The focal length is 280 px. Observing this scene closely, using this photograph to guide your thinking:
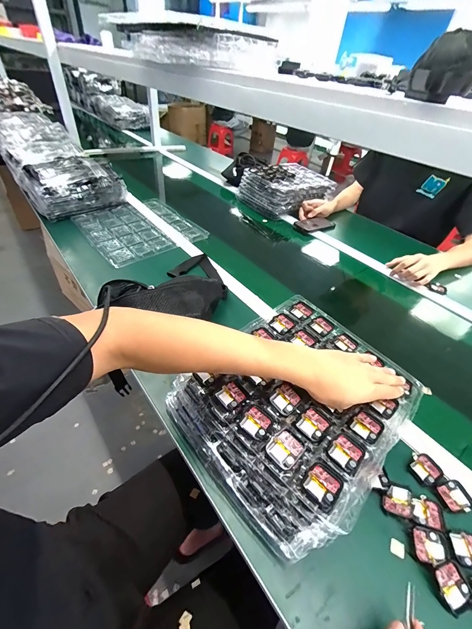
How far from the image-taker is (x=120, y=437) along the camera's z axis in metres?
1.126

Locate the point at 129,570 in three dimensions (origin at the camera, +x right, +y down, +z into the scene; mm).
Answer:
(-167, 402, 440)

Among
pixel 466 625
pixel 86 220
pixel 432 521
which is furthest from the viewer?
pixel 86 220

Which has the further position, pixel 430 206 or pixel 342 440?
pixel 430 206

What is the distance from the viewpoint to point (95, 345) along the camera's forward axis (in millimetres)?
283

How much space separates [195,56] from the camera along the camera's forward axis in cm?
56.2

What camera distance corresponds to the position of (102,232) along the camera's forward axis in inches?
33.50

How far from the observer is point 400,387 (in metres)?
0.420

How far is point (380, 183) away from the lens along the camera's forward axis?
1148mm

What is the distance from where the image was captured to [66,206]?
0.878 m

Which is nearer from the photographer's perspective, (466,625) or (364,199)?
(466,625)

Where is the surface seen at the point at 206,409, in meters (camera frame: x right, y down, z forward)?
(-0.041, 0.132, 0.389)

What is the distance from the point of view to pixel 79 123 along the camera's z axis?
2075 millimetres

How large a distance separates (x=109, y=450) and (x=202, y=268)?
829mm

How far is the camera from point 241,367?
1.170 feet

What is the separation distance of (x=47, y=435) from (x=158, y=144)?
152.9cm

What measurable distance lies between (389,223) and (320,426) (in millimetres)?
1129

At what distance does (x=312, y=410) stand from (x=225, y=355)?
14.7 centimetres

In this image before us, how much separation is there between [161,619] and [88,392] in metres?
0.973

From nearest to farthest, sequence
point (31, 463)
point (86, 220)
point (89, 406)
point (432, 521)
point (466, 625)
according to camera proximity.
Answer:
point (466, 625) < point (432, 521) < point (86, 220) < point (31, 463) < point (89, 406)

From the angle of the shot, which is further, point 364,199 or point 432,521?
point 364,199

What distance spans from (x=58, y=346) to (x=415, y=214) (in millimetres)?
1284

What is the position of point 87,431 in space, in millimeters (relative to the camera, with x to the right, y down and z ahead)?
(-598, 472, 1131)
